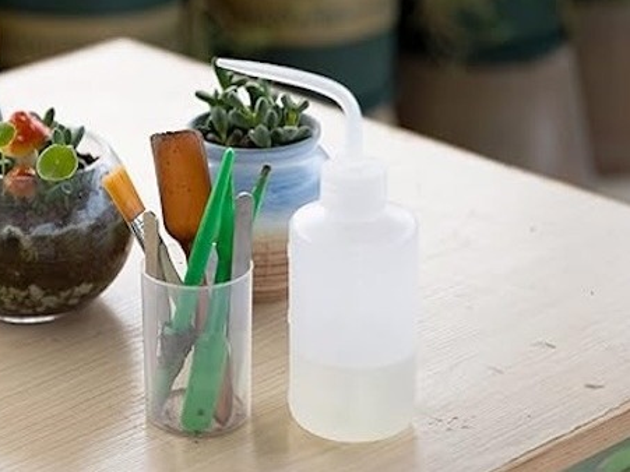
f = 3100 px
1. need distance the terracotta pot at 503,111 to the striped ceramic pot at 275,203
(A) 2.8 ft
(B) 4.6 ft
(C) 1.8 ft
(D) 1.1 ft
B
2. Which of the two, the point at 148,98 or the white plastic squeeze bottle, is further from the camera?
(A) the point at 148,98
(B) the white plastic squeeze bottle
A
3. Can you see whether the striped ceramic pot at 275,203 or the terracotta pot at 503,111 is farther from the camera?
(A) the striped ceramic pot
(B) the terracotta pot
B
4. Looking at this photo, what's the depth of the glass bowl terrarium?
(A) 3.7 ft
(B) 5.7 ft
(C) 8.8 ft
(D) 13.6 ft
B
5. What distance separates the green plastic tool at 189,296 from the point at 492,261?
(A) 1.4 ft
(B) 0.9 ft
B
